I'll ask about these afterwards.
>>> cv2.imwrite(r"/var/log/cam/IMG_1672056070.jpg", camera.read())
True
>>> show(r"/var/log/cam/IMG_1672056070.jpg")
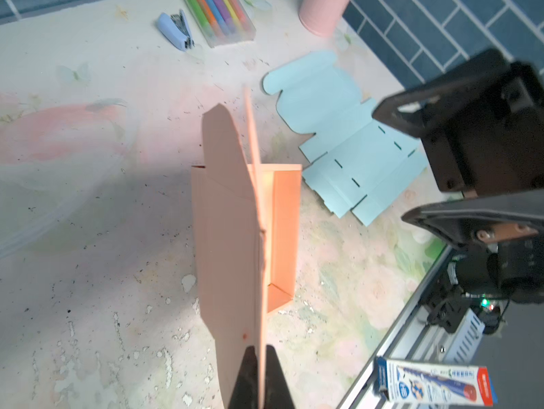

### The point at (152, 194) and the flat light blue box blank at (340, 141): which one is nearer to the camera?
point at (152, 194)

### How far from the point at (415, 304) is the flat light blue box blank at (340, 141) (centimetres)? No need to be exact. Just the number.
30

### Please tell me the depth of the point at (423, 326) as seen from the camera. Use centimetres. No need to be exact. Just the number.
38

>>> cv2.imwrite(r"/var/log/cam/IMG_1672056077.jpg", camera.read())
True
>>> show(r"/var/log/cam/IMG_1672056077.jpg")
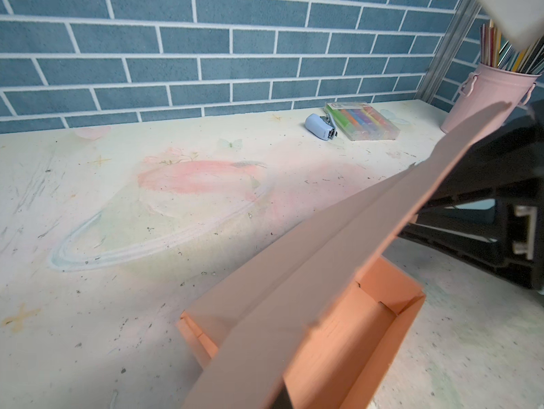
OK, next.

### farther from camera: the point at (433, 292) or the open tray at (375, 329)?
point at (433, 292)

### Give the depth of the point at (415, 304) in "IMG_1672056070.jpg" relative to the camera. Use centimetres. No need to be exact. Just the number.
39

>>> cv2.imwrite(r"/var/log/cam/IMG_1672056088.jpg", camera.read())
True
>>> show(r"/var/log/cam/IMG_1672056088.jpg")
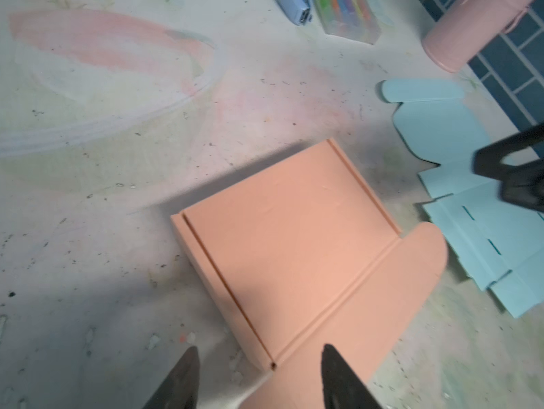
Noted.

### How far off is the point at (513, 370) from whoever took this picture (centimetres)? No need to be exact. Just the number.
24

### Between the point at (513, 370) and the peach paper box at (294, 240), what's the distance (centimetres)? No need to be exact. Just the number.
28

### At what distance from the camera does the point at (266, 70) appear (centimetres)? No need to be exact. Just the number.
30

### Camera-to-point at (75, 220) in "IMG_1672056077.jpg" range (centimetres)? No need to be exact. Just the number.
24

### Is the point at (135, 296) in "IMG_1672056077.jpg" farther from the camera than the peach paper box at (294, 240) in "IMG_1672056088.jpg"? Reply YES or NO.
YES.

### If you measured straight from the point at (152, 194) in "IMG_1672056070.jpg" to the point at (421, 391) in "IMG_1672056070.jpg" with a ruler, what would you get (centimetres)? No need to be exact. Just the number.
47

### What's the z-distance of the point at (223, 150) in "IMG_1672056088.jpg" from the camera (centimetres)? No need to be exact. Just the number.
22

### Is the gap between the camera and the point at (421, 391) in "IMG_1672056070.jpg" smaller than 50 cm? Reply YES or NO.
YES.

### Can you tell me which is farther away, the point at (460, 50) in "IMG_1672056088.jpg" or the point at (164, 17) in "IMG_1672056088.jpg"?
point at (460, 50) in "IMG_1672056088.jpg"

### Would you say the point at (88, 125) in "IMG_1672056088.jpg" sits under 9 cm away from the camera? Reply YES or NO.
NO.

